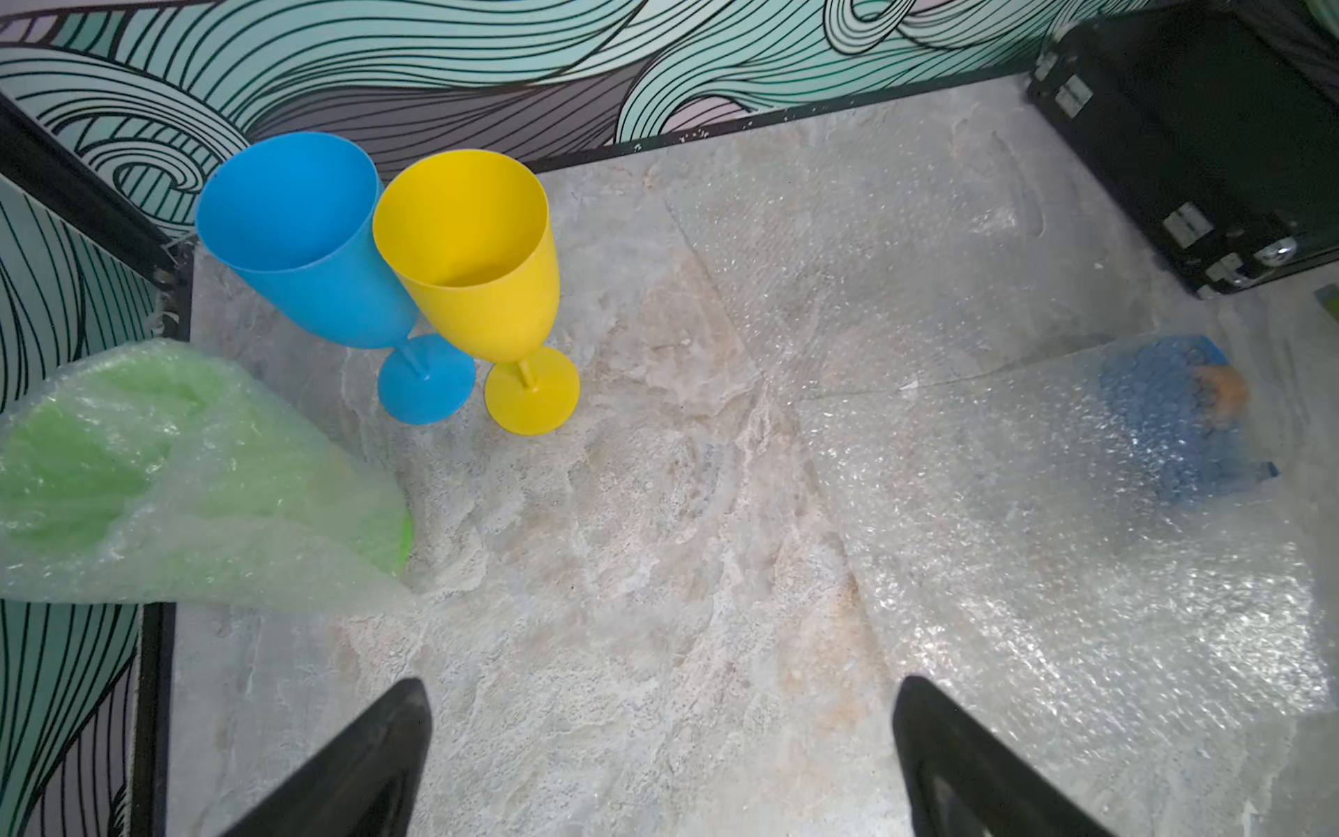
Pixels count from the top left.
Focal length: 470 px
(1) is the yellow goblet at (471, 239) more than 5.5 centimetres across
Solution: Yes
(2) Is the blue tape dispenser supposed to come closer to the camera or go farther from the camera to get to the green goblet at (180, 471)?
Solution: closer
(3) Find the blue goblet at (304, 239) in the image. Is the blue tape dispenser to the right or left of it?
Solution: right
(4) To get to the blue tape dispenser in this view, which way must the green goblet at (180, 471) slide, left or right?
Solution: right
